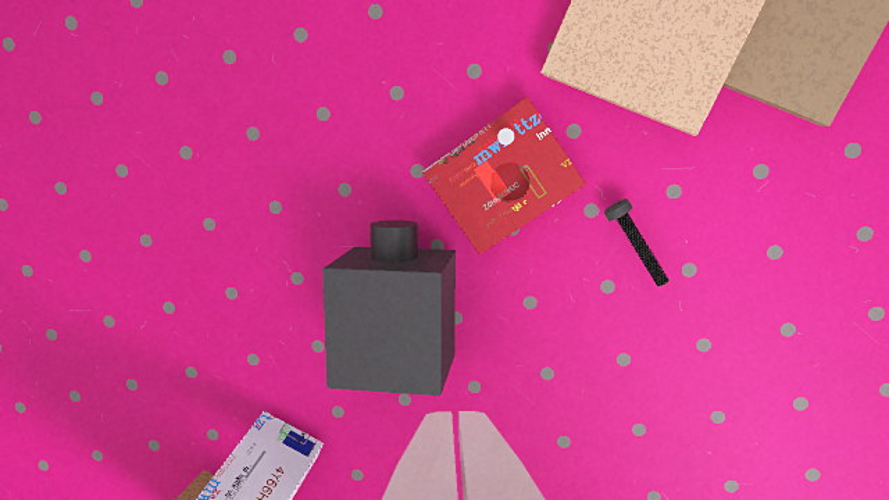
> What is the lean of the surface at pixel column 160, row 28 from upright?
90°
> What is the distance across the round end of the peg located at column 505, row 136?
0.3 inches
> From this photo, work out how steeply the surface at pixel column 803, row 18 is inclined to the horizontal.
0°
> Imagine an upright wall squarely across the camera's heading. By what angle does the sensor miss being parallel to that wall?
76°
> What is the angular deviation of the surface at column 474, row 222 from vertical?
90°
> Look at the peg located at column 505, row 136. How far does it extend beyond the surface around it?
0.5 inches
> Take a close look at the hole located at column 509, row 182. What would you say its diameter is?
0.9 inches
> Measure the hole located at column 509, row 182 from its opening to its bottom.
0.3 inches
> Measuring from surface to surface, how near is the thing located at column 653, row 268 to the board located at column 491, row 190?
0.8 inches
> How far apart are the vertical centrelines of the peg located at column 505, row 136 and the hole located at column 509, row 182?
1.0 inches
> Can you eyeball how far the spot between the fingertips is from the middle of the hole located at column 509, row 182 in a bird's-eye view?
0.3 inches
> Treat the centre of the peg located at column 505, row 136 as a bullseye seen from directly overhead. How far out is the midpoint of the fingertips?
1.3 inches
